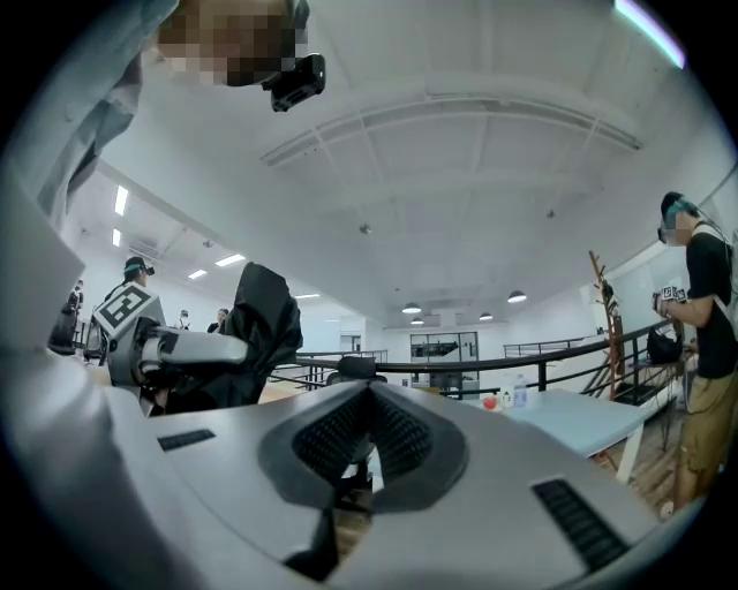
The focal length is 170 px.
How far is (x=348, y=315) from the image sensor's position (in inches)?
246.69

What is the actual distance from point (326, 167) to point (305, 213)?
87.9 cm

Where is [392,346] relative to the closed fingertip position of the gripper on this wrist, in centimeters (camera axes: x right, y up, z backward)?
(94.7, -206.2, -700.0)

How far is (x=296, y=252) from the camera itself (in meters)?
2.75

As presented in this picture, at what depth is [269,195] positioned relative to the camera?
2.06 meters

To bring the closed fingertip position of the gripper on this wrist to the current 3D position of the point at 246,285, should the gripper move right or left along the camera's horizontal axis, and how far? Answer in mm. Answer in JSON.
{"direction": "left", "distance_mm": 120}

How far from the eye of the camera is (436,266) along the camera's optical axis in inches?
189.98

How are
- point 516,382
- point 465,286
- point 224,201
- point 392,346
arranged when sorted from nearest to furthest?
point 516,382 → point 224,201 → point 465,286 → point 392,346

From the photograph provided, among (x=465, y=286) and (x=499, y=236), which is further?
(x=465, y=286)

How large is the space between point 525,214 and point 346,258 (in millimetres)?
4062

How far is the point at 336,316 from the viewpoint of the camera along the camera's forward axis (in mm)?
6287

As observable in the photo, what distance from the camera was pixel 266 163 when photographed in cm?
182.6

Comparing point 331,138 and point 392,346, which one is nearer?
point 331,138

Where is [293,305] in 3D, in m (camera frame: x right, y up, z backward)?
(-0.096, -0.012, -0.206)

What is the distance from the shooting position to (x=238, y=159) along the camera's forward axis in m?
1.50

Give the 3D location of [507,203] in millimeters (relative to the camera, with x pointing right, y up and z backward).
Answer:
(2573, 1736, -2518)

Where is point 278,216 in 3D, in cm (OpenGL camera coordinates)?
(-137.5, 120.2, -229.6)

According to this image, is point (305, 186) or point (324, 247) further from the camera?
point (324, 247)

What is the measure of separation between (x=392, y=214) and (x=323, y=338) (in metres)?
4.67

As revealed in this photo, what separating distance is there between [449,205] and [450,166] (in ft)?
2.73

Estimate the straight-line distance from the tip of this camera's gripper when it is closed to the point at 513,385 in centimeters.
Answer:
117.1

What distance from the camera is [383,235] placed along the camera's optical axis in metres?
3.74

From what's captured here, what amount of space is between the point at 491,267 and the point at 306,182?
209.63 inches

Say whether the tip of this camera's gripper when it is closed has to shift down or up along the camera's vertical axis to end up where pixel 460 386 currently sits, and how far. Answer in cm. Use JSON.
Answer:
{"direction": "down", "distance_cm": 417.5}

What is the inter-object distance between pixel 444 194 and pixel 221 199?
3.24m

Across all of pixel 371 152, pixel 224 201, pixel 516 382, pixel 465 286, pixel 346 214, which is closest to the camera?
pixel 516 382

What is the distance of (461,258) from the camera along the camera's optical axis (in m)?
4.41
